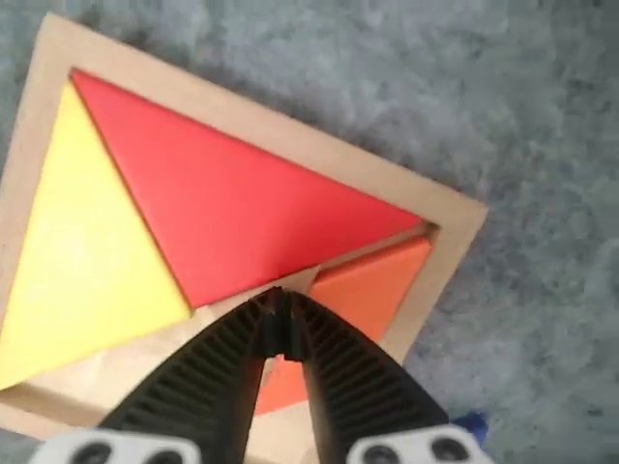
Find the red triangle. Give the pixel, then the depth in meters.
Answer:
[243, 218], 0.118 meters

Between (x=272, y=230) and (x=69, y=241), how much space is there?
0.056 meters

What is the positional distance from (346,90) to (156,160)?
0.054 meters

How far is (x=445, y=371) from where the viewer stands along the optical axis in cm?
14.5

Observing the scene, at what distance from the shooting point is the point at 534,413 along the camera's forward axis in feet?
0.487

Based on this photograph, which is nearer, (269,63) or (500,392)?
(269,63)

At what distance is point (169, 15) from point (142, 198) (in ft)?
0.157

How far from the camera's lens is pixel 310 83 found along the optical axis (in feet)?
0.388

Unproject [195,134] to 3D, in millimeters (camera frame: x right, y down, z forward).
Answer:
(-28, -23, 112)

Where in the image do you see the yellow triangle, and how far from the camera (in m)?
(77, 241), 0.121 m

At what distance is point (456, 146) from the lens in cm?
12.2

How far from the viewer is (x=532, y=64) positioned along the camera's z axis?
115 millimetres

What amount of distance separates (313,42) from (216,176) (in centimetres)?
4.3

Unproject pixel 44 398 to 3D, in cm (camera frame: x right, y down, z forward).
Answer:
(-8.3, 5.5, 14.1)

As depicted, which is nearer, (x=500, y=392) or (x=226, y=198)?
(x=226, y=198)

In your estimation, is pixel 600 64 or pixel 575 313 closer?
pixel 600 64

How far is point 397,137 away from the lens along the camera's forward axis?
0.122m

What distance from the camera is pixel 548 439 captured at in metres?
0.151

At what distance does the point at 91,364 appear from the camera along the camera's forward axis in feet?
0.464
